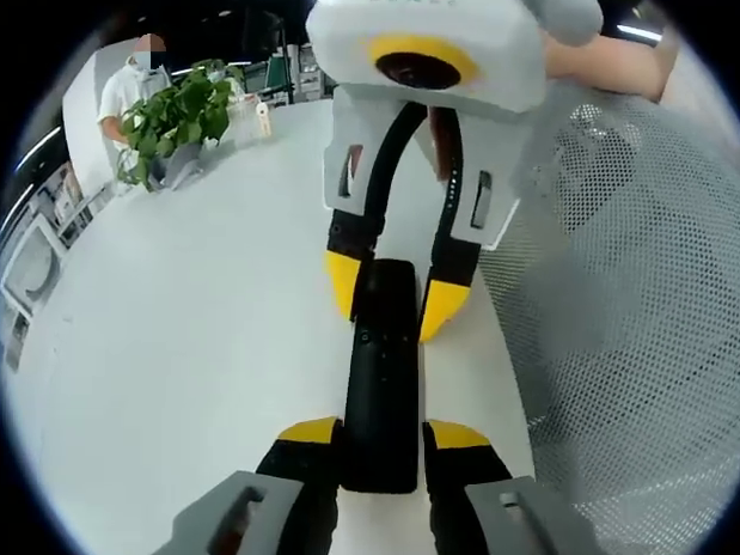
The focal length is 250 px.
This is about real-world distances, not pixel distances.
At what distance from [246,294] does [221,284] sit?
3.5 cm

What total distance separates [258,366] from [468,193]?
15.6 cm

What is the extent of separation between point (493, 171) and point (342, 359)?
0.434 ft

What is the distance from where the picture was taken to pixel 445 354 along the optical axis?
0.492 feet

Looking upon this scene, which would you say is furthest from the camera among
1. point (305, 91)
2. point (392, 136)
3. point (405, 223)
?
point (305, 91)

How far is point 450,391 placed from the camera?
0.435 feet

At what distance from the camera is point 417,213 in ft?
0.85

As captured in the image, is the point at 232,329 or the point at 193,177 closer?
the point at 232,329

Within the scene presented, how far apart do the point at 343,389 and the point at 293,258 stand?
125 mm

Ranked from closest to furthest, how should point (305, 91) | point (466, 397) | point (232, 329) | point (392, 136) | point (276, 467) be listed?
point (276, 467) < point (392, 136) < point (466, 397) < point (232, 329) < point (305, 91)

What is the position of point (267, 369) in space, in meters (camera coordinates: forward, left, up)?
(0.146, 0.067, -0.058)

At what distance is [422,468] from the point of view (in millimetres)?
103

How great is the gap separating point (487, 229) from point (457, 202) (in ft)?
0.06

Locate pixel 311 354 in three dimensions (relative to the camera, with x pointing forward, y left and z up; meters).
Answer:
(0.153, 0.038, -0.049)

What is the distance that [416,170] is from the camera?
0.34m

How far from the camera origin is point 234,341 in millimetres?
160

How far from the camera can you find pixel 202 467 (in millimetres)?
96

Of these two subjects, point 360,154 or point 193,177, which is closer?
point 360,154

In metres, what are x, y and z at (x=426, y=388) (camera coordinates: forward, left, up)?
(0.136, -0.033, -0.065)

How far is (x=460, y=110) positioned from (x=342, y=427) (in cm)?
14.7

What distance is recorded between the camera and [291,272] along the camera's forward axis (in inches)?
8.07

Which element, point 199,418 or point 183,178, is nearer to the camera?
point 199,418

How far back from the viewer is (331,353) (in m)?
0.15
